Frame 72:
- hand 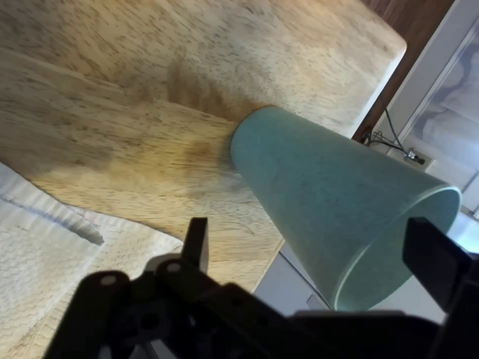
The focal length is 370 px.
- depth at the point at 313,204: 18.6 cm.
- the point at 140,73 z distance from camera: 20.6 cm.
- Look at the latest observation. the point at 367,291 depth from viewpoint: 21.9 cm.
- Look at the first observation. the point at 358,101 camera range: 32.0 cm.
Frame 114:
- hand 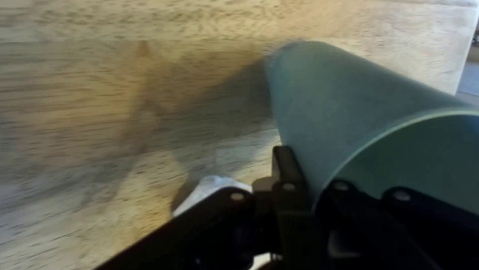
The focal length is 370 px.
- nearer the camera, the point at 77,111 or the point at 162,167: The point at 77,111.
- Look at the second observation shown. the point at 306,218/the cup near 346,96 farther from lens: The cup near 346,96.
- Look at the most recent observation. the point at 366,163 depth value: 22.8 cm.
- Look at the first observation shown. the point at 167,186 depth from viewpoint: 26.3 cm.
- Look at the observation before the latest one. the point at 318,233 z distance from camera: 18.0 cm.
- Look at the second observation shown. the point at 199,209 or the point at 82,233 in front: The point at 199,209.
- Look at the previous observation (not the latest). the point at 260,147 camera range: 23.7 cm.
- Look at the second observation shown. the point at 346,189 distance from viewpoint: 12.8 cm.
